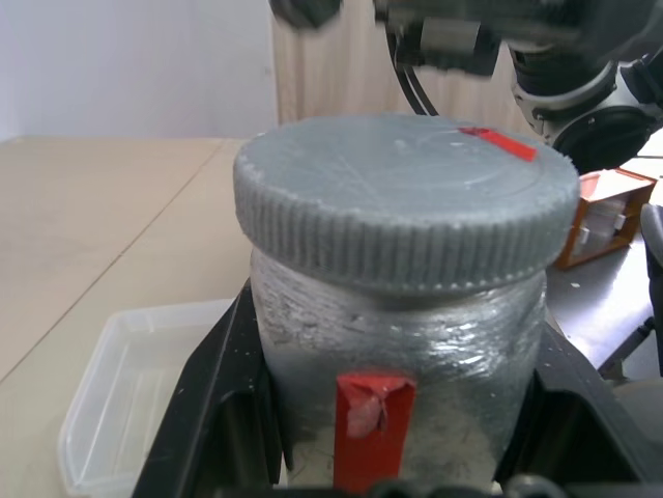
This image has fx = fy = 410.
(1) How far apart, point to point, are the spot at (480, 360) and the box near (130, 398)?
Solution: roughly 24.8 cm
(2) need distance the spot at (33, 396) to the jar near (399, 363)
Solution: roughly 28.8 cm
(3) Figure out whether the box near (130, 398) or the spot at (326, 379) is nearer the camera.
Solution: the spot at (326, 379)
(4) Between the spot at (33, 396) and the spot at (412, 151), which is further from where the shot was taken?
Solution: the spot at (33, 396)
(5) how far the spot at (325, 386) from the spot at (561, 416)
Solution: roughly 3.5 cm
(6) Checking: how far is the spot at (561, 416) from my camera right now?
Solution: roughly 6.0 cm
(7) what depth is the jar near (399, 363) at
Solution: roughly 5.6 cm
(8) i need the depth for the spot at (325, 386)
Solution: roughly 5.9 cm
